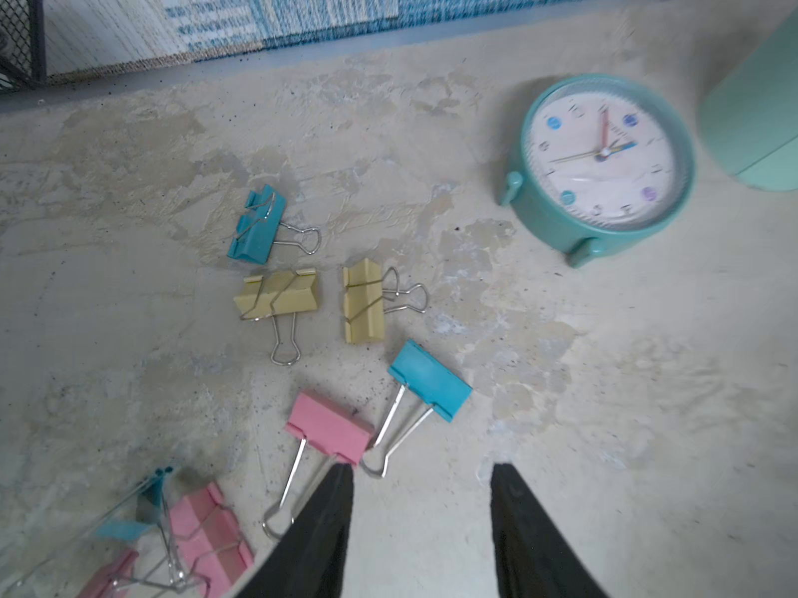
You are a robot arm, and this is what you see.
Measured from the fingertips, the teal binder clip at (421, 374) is 11.6 centimeters away.
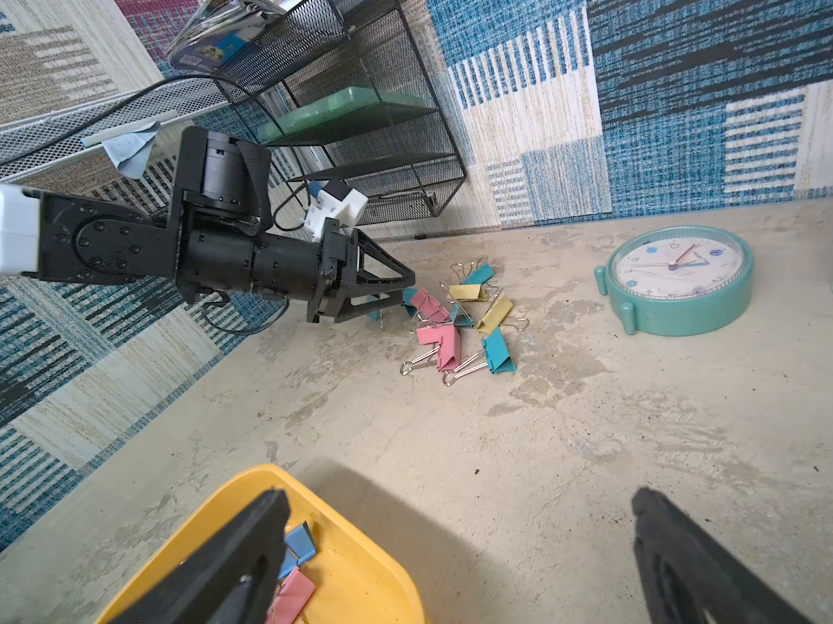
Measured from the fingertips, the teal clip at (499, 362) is 28.8 centimeters away.
